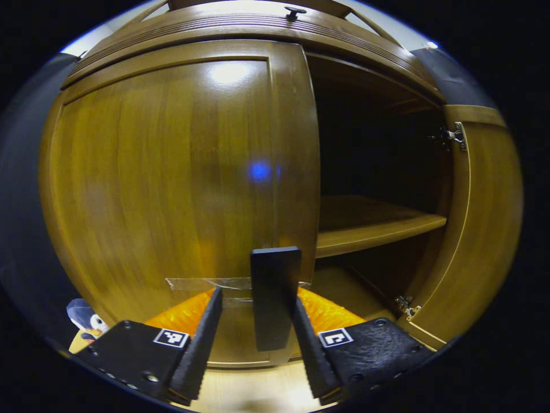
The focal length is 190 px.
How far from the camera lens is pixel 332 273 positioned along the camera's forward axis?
1.660ft

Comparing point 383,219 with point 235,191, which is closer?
point 235,191

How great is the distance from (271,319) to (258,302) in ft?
0.084

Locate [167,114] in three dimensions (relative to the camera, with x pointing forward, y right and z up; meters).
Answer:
(0.091, -0.069, 0.070)

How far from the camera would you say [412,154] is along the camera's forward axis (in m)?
0.245

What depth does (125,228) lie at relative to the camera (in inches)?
4.10

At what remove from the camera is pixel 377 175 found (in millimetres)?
351

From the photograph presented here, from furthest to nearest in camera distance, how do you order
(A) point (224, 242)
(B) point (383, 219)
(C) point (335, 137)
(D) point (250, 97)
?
1. (C) point (335, 137)
2. (B) point (383, 219)
3. (A) point (224, 242)
4. (D) point (250, 97)

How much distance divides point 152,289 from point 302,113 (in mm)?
200

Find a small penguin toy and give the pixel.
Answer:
(85,321)

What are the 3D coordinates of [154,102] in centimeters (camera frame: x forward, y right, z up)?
(8.6, -8.0, 8.2)

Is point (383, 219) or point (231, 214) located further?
point (383, 219)

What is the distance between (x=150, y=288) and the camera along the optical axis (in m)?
0.120

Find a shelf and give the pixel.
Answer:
(374, 221)

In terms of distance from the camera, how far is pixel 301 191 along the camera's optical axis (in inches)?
4.75

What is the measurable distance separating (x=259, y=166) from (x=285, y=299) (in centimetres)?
10.0

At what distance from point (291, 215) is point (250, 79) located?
4.39 inches

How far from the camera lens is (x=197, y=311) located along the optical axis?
0.299ft

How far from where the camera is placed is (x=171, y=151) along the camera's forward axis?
0.099 meters
